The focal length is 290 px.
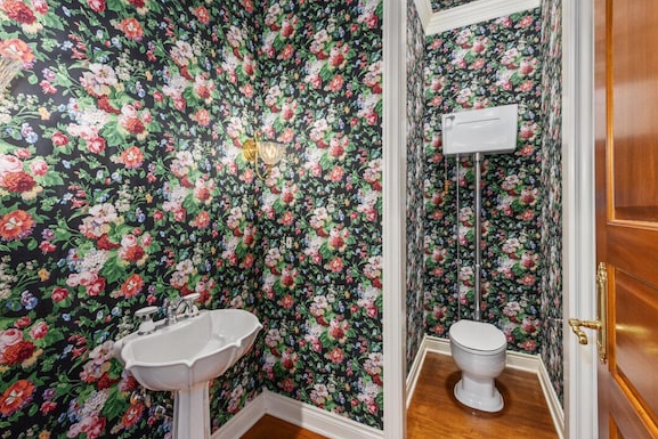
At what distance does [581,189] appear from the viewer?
1245mm

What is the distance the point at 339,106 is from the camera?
164cm

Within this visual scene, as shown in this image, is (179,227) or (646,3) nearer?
(646,3)

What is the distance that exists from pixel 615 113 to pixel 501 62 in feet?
6.88

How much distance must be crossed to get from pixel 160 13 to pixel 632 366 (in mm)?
2088

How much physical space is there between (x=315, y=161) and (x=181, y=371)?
121 cm

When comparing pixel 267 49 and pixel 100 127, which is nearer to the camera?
pixel 100 127

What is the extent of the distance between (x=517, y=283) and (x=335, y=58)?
223 cm

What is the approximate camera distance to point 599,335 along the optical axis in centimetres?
82

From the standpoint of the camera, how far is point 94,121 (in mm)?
1101

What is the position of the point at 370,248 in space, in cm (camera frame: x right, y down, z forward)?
(23, 16, 159)

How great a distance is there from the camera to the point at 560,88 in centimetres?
159

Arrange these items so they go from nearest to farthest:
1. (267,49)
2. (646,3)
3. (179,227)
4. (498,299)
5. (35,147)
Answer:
(646,3), (35,147), (179,227), (267,49), (498,299)

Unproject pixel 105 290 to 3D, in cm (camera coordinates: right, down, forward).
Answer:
(-90, 28, 115)

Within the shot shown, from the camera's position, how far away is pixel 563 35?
4.58 feet

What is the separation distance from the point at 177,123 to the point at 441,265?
2331 millimetres

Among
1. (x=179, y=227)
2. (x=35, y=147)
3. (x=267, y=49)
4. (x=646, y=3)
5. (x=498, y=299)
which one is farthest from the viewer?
(x=498, y=299)

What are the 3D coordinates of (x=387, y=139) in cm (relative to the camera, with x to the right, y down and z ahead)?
(31, -43, 152)

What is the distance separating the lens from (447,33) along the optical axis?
253 centimetres

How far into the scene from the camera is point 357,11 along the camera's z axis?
1595mm

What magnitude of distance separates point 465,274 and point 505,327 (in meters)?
0.52

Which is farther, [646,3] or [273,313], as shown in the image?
[273,313]

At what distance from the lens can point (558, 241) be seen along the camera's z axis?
167 cm
